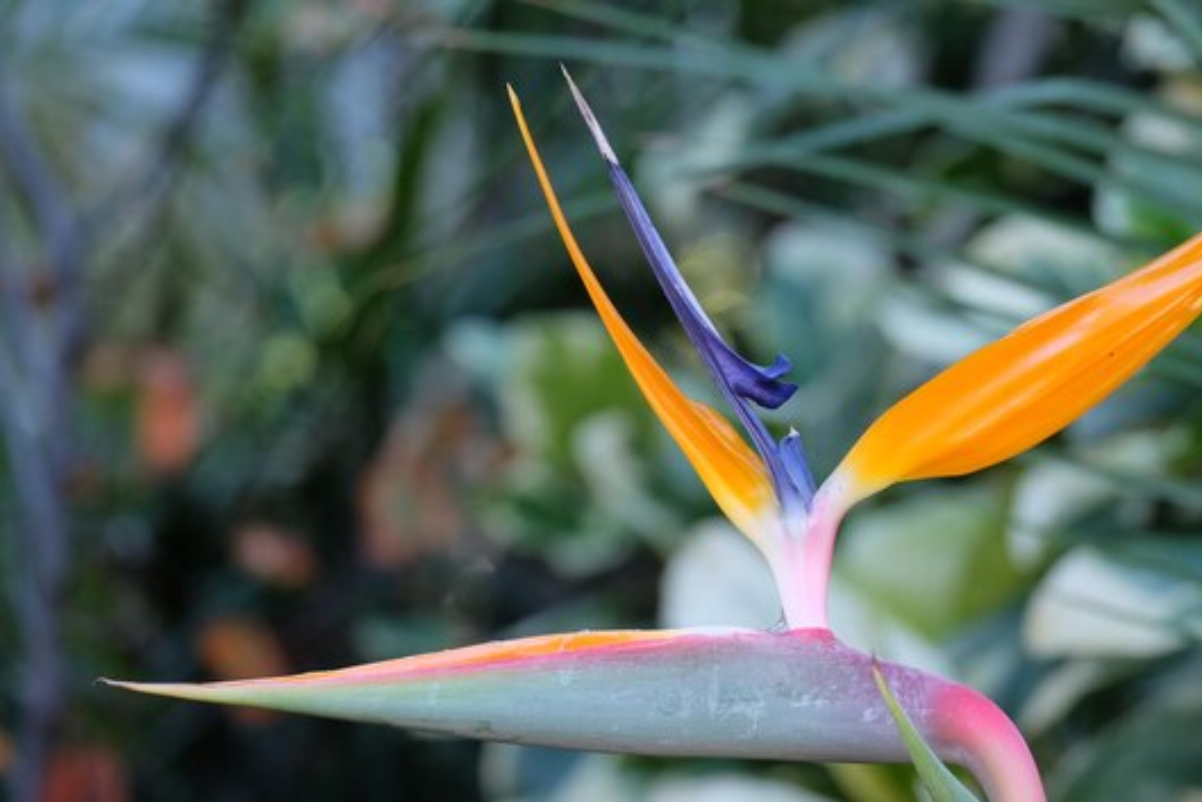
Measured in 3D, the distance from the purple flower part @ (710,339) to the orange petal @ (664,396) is 2.7 cm.
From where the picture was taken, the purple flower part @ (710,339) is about 55.2 cm away.
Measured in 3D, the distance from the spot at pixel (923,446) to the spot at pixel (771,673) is 5.2 cm.
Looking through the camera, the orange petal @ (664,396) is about 52.9 cm away.
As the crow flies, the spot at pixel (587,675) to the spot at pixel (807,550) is 6.2 cm.
